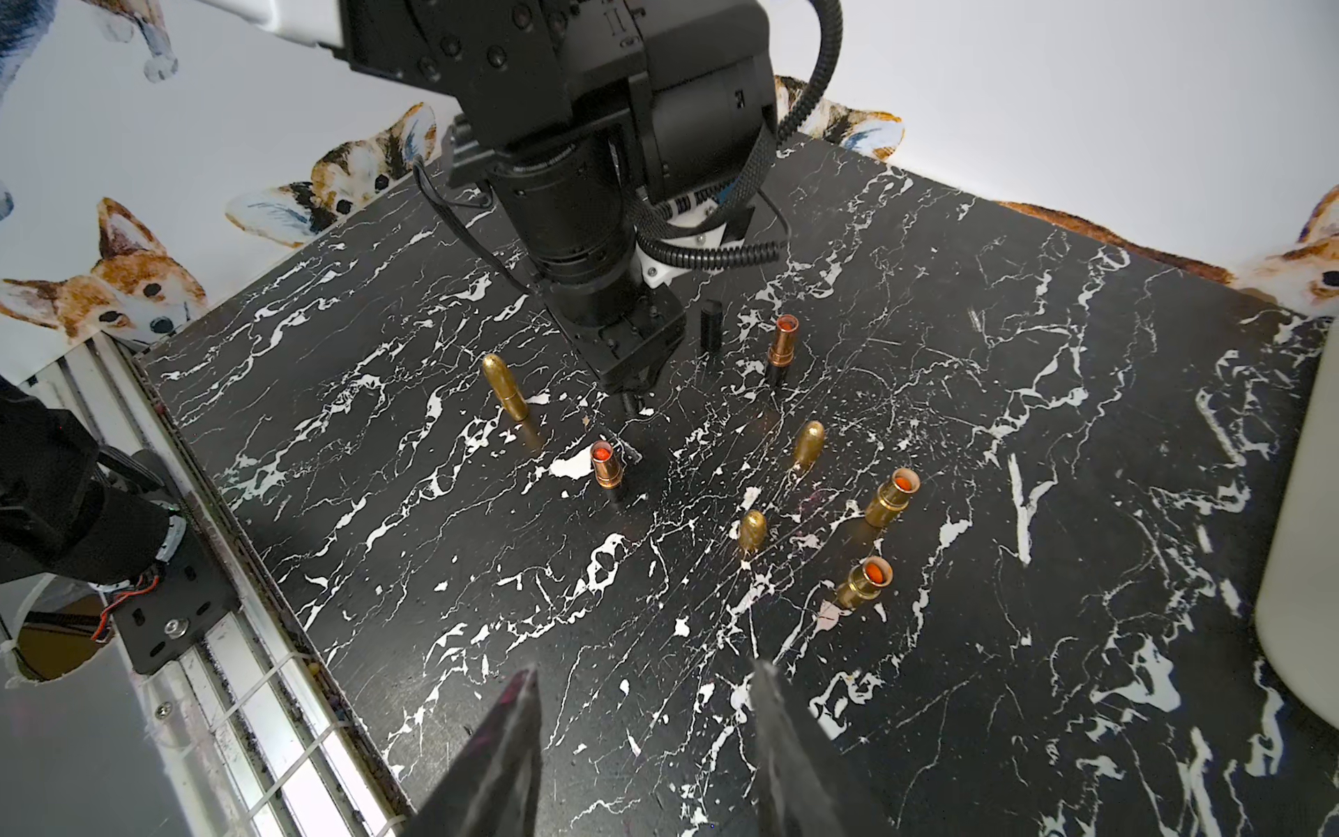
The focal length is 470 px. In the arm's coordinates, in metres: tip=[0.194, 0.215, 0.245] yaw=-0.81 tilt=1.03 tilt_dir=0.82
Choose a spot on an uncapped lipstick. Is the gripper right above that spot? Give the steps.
Uncapped lipstick: at (606, 462)
Spot straight below the gripper: (689, 723)
Gap right in the image ≈ -0.049 m
Gap up in the image ≈ 0.142 m
Image right, in the arm's axes = (cos(yaw), sin(yaw)) = (cos(-0.81), sin(-0.81)) = (0.689, -0.724)
Image up, in the arm's axes = (-sin(yaw), cos(yaw)) = (0.724, 0.689)
Move = gap right × image right + gap up × image up = -0.049 × (0.689, -0.724) + 0.142 × (0.724, 0.689) = (0.069, 0.133) m
New position = tip + move = (0.194, 0.215) + (0.069, 0.133) = (0.263, 0.348) m
Distance to move = √(0.069² + 0.133²) = 0.150 m
Lined up (within 0.02 m)? 0.150 ≥ 0.02, so no
